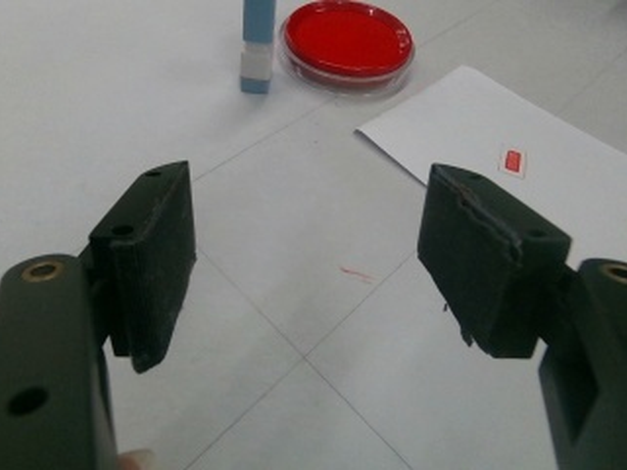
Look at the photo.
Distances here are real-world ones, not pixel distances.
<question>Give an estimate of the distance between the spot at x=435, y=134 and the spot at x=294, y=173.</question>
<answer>~82 mm</answer>
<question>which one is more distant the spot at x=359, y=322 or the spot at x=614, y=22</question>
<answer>The spot at x=614, y=22 is deeper.</answer>
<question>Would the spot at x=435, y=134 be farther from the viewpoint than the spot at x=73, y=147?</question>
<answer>Yep</answer>
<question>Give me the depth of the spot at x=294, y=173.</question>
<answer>Close to 202 mm.</answer>
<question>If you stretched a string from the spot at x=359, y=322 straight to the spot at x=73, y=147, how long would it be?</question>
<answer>My estimate is 153 mm.</answer>
